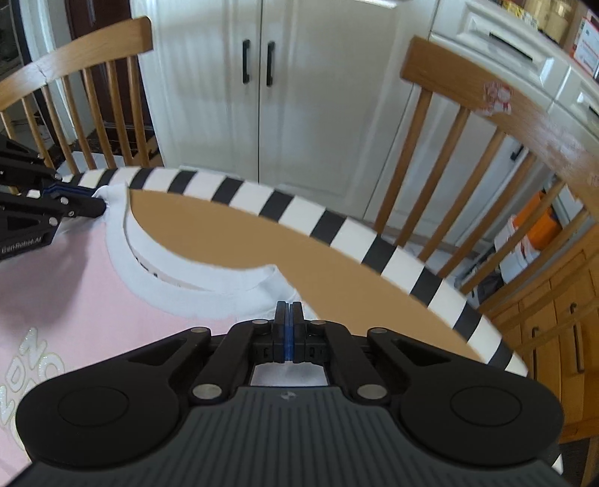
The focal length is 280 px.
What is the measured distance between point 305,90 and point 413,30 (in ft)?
1.237

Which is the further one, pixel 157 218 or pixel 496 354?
pixel 157 218

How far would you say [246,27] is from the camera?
0.605 meters

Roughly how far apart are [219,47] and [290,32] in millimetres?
228

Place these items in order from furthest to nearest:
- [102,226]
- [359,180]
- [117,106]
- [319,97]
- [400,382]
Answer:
[359,180] > [319,97] > [117,106] > [102,226] > [400,382]

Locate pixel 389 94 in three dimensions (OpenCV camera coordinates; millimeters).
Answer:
(275, -454, 692)

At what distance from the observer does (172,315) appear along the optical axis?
16.6 cm

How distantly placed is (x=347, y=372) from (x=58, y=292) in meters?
0.225

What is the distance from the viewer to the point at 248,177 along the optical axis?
108.6 centimetres

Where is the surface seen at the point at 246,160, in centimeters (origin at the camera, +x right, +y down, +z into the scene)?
(-18.3, -34.0, 102.0)

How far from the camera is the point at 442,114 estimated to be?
681mm

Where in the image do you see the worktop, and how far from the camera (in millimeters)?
(224, 232), 207 millimeters

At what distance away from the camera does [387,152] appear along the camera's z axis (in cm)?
85.5

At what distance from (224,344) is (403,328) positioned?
0.135 m

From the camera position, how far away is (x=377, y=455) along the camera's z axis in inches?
1.52

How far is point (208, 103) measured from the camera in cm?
83.6

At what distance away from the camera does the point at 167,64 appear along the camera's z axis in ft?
2.368

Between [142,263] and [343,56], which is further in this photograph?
[343,56]
